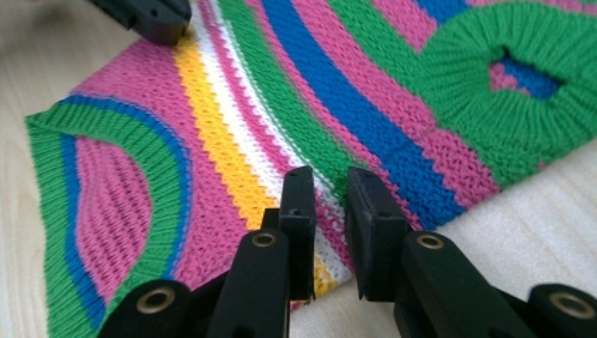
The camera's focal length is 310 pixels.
Query: Is point (510, 262) in excess of 5.8 centimetres from the lens?
Result: yep
Query: Say the depth of point (459, 134). (Unit: cm) A rough figure will do. Tell me briefly.
Result: 9 centimetres or so.
Query: Distance from point (558, 30) to point (569, 117) (cm)? A rough figure will do. Tell me briefly.
Result: The distance is about 3 centimetres.
Query: Give me the direct distance from point (127, 103) to point (320, 202). (Unit: cm) A rough figure will do. Tell me briefly.
Result: About 12 centimetres, straight-line.
Query: Point (183, 38) — depth (cm)? A rough figure will do. Tell me briefly.
Result: The depth is 16 centimetres.
